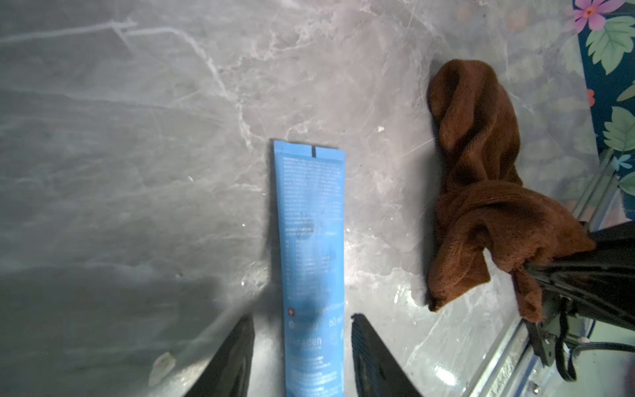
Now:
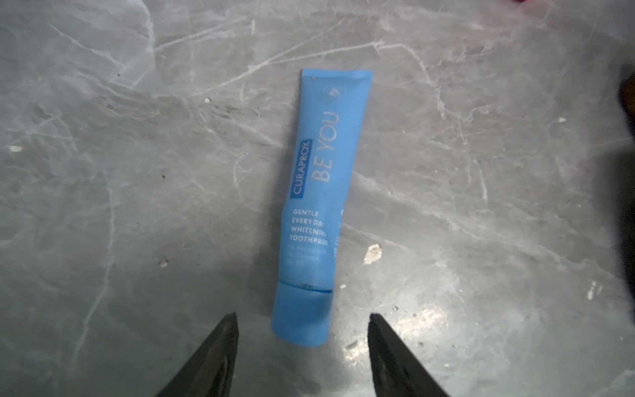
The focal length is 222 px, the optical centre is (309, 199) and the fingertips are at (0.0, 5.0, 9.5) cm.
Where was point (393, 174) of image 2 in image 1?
[180, 247]
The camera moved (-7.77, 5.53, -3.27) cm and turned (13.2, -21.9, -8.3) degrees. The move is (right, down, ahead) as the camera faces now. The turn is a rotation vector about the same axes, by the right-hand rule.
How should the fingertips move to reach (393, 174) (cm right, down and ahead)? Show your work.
Same point in image 1: (180, 247)
Lens distortion: small
Corrected for the turn = (180, 247) rotated by (-13.2, 21.9, 8.3) degrees = (264, 281)
Parallax in x = 264 - 393 = -129 px
Pixels from centre = 264 - 309 = -45 px
Depth = (focal length * move right - pixels from centre * move ahead) / parallax = (222 * (-7.77) - (-45) * (-3.27)) / (-129) = (-1724.94 - 147.15) / (-129) = -1872.09 / (-129) = 14.5 cm
Right of the camera = (x - centre x) * depth / focal length = (393 - 309) * 14.5 / 222 = 5.5 cm
Down from the camera = (y - centre y) * depth / focal length = (174 - 199) * 14.5 / 222 = -1.6 cm
Offset = (right, down, depth) - fingertips = (5.5, -1.6, 14.5) - (0.0, 5.0, 9.5) = (5.5, -6.6, 5.0) cm
Between the fingers? no
